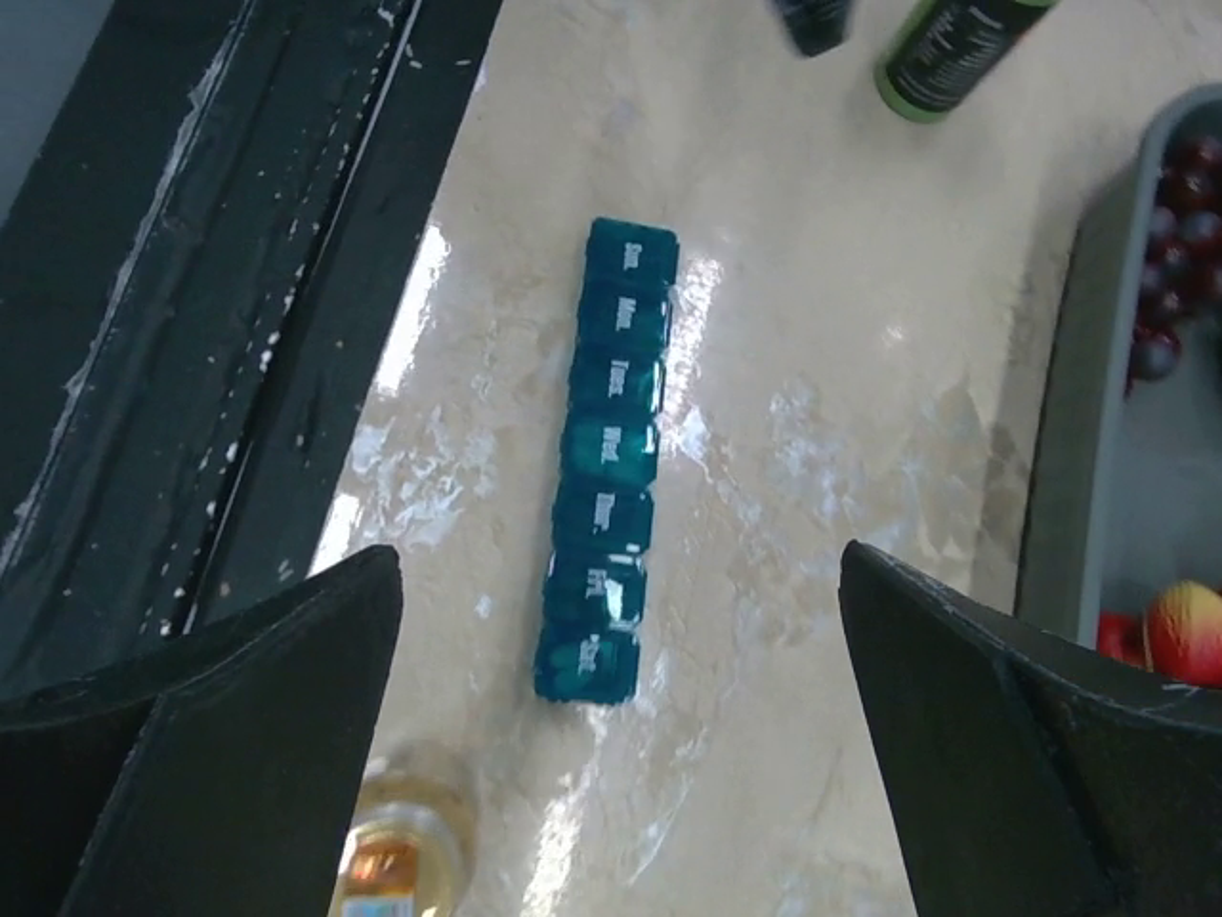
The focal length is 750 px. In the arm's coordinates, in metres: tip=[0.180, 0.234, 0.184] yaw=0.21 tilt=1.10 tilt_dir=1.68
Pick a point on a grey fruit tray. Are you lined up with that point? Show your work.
Grey fruit tray: pixel (1142, 543)
Spot straight below the gripper: (546, 593)
Gap right in the image ~ 0.296 m
Gap up in the image ~ 0.029 m
Image right, in the arm's axes = (cos(yaw), sin(yaw)) = (cos(0.21), sin(0.21)) = (0.978, 0.208)
Image up, in the arm's axes = (-sin(yaw), cos(yaw)) = (-0.208, 0.978)
Move = gap right * image right + gap up * image up = 0.296 * (0.978, 0.208) + 0.029 * (-0.208, 0.978) = (0.283, 0.090) m
New position = tip + move = (0.180, 0.234) + (0.283, 0.090) = (0.463, 0.324) m
Distance to move = sqrt(0.283**2 + 0.090**2) = 0.297 m
Lined up (within 0.02 m)? 0.297 >= 0.02, so no
